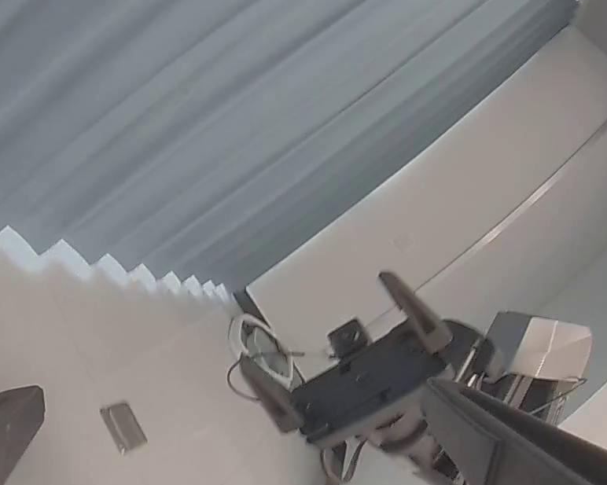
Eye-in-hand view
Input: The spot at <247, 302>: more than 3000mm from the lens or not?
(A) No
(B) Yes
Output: A
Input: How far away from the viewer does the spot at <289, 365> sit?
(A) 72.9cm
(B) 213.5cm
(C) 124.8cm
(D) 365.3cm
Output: B
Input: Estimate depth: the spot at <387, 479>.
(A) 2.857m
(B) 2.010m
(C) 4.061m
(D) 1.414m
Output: D
